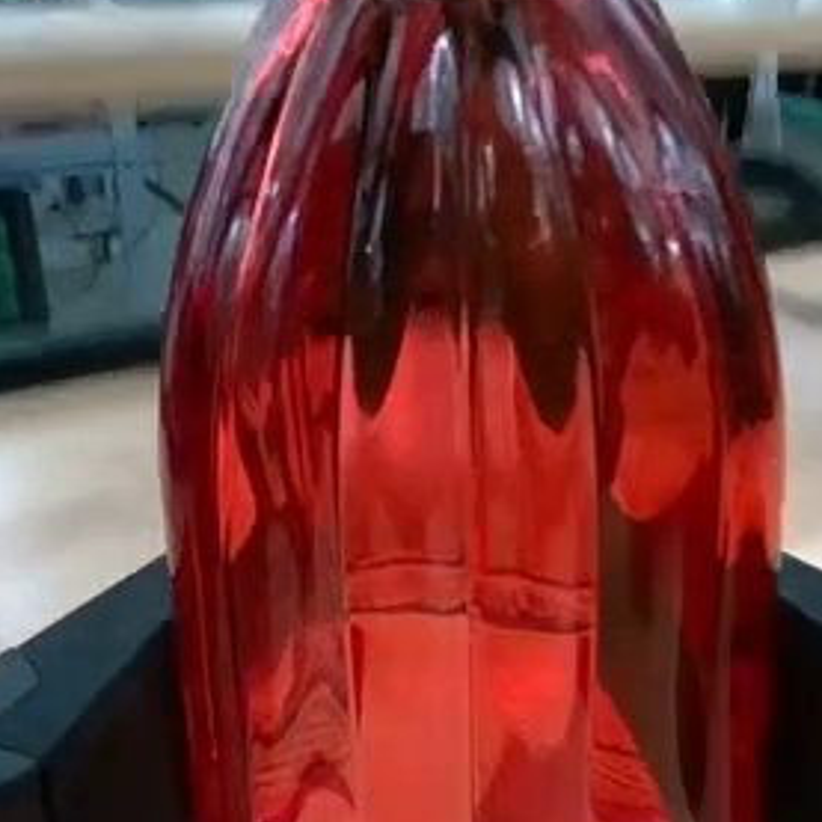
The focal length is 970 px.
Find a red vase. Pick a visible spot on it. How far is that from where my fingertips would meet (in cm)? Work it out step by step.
Where the fingertips would meet: pixel (469, 571), depth ~ 11.0 cm
Red vase: pixel (476, 396), depth ~ 7.4 cm
Forward = object depth - fingertip depth = 7.4 - 11.0 = -3.6 cm
Right of the fingertips ~ -0.3 cm
Down from the fingertips ~ -2.0 cm
Distance = sqrt(forward**2 + right**2 + down**2) = sqrt((-3.6)**2 + (-0.3)**2 + (-2.0)**2) = 4.1 cm
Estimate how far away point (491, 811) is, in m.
0.083
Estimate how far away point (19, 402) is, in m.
0.385
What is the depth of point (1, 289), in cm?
267.3
